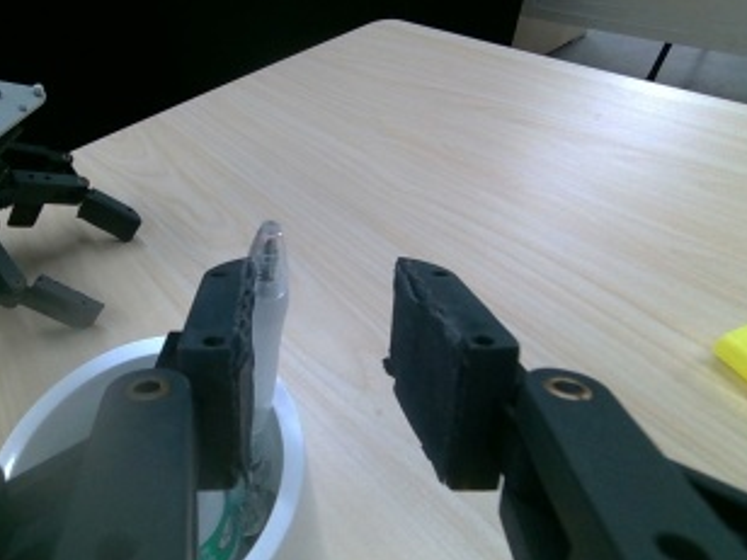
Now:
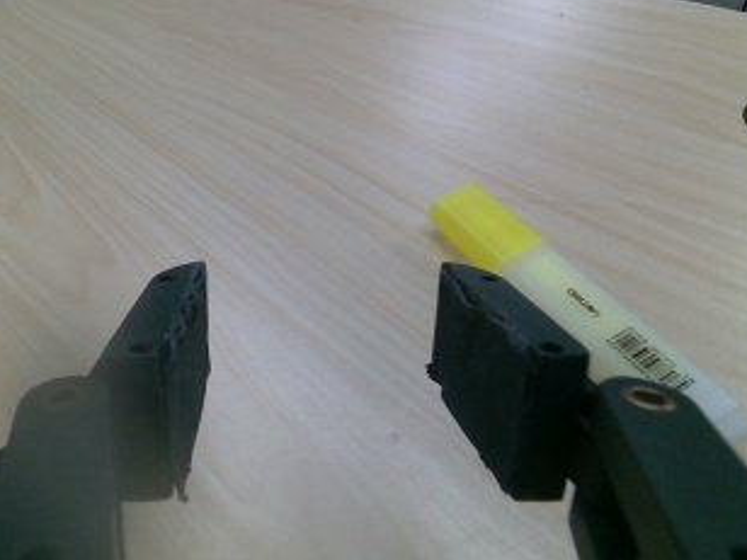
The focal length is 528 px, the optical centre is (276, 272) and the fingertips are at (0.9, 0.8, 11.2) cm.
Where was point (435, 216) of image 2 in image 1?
[719, 348]
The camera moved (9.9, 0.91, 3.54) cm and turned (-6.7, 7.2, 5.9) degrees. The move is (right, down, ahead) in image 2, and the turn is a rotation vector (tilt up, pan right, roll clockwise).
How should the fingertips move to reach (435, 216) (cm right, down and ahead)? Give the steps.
Match in image 1: (719, 348)
Lens distortion: small
Corrected for the turn = (719, 348) rotated by (6.7, -7.2, -5.9) degrees = (616, 244)
Disparity in x = 616 - 435 = 181 px
Pixels from centre = 616 - 276 = 340 px
Depth = (focal length · move right - pixels from centre · move ahead) / disparity = (528 · 9.9 - 340 · 3.54) / 181 = (5227.2 - 1203.6) / 181 = 4023.6 / 181 = 22.2 cm
Right of the camera = (x - centre x) · depth / focal length = (435 - 276) · 22.2 / 528 = 6.7 cm
Down from the camera = (y - centre y) · depth / focal length = (216 - 272) · 22.2 / 528 = -2.4 cm
Offset = (right, down, depth) - fingertips = (6.7, -2.4, 22.2) - (0.9, 0.8, 11.2) = (5.8, -3.2, 11.0) cm
Between the fingers? no
